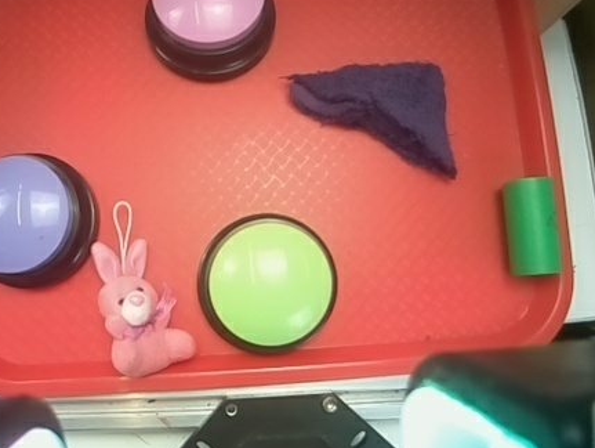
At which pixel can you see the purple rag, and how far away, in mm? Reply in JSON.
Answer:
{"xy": [383, 108], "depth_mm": 311}

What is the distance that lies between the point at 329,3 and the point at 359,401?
0.892 ft

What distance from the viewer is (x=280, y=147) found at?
31.5 centimetres

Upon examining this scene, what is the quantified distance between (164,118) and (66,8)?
4.40 inches

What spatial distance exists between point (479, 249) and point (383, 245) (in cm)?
6.8

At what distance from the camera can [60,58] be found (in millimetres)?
305

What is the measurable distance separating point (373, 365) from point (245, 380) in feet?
0.267

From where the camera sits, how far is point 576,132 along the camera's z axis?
348 mm

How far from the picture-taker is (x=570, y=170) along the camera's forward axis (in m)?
0.340

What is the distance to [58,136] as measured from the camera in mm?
296

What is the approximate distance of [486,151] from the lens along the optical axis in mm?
331

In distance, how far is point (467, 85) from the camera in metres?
0.334

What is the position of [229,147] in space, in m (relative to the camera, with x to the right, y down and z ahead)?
(-0.045, -0.052, 0.310)

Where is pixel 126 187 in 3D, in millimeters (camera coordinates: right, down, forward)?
(-114, -25, 297)

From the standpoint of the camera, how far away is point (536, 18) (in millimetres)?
329

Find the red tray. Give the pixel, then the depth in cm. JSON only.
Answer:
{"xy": [75, 76], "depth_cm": 30.5}
